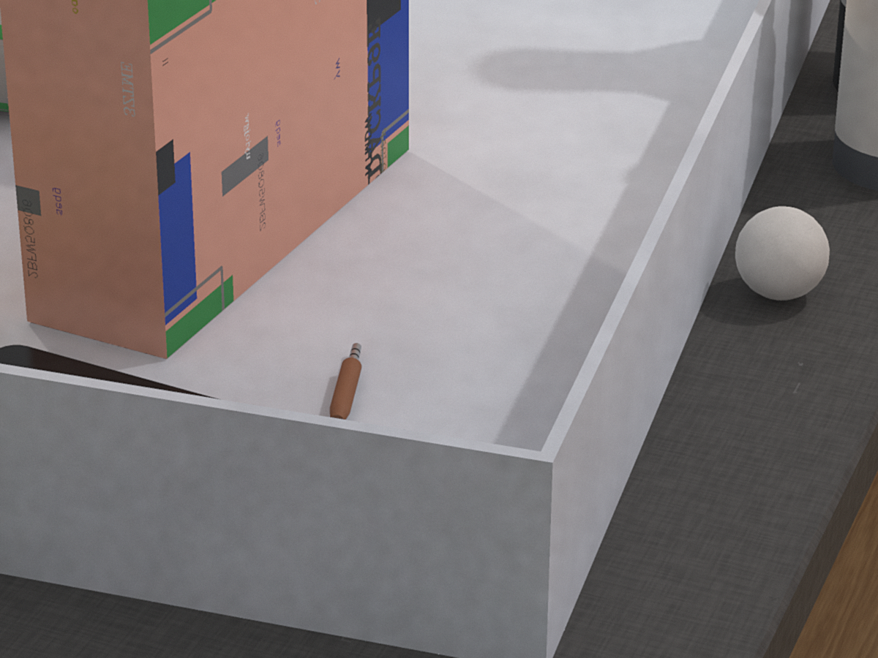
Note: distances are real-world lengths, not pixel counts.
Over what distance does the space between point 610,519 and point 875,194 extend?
0.870 feet

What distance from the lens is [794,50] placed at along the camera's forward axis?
1.11 metres

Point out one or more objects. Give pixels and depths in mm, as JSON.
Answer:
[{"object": "ball", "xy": [782, 253], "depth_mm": 942}]

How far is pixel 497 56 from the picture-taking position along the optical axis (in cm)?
115.1

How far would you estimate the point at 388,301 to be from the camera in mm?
956

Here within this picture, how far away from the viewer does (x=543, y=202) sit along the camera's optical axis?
1027 millimetres

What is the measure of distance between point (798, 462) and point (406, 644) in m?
0.17

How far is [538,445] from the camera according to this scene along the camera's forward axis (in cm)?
87.0

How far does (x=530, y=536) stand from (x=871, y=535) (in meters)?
1.21

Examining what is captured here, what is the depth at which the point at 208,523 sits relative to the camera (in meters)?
0.78

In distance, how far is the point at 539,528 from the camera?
2.431 feet

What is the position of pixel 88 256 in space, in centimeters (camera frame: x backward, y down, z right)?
(-91.2, -2.6, -12.4)

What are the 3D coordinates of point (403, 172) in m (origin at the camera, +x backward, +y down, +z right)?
(-1.049, -0.064, -0.014)

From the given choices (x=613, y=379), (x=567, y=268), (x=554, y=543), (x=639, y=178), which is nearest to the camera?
(x=554, y=543)

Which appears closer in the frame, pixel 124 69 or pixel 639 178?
pixel 124 69

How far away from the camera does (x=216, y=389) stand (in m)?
0.90

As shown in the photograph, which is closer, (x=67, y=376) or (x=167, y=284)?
(x=67, y=376)

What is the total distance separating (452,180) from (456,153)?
0.03 m
